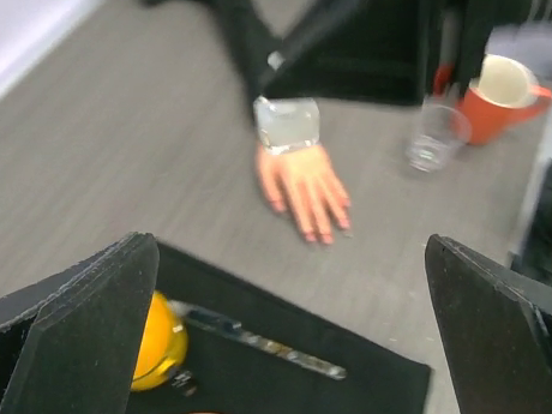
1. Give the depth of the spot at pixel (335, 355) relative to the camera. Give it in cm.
Roughly 51 centimeters
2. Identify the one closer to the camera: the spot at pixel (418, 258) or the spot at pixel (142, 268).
The spot at pixel (142, 268)
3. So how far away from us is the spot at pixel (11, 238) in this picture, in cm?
Roughly 57 centimeters
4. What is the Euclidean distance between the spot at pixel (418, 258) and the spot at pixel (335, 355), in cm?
Roughly 16 centimeters
